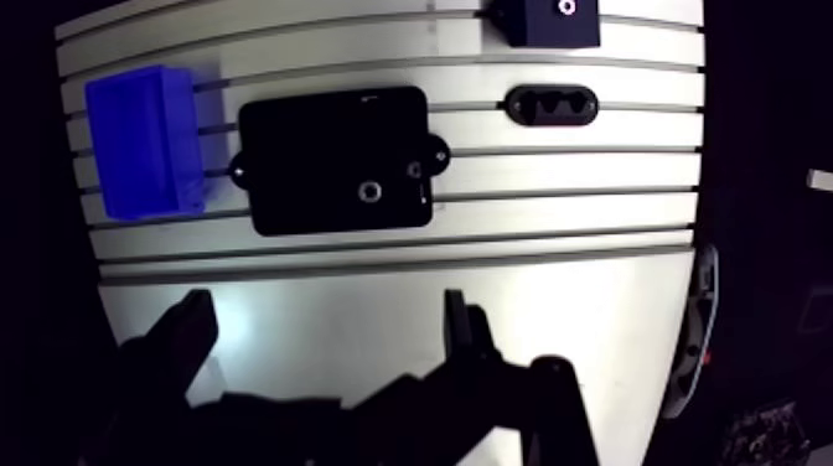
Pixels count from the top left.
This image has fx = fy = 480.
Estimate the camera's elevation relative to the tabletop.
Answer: around 50.7 cm
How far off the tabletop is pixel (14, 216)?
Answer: around 8.6 cm
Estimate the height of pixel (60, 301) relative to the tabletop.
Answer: around 5.5 cm
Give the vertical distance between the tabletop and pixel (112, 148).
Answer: around 5.5 cm
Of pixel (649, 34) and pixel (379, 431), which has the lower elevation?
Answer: pixel (649, 34)
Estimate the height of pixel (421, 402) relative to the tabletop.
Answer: around 42.4 cm
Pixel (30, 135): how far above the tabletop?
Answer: around 4.0 cm
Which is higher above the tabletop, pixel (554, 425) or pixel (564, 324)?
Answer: pixel (554, 425)
